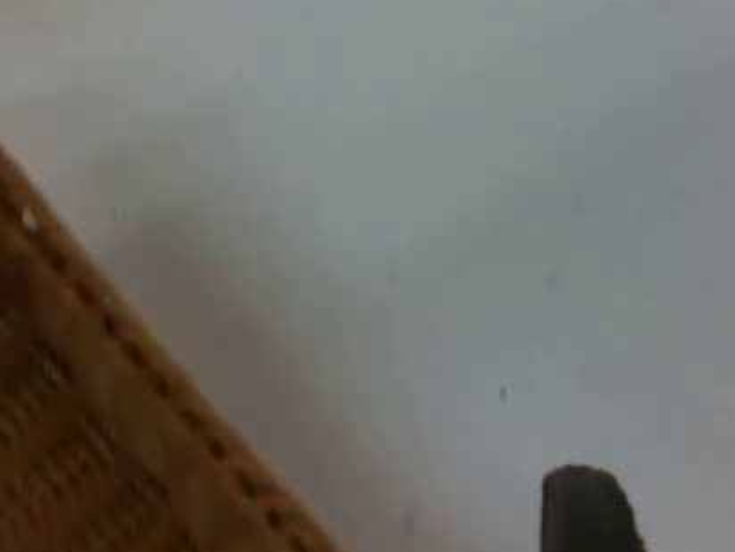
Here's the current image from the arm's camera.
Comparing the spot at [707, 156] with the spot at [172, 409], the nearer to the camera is the spot at [172, 409].
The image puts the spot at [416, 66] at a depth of 460mm.
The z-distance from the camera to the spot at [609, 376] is 428mm.
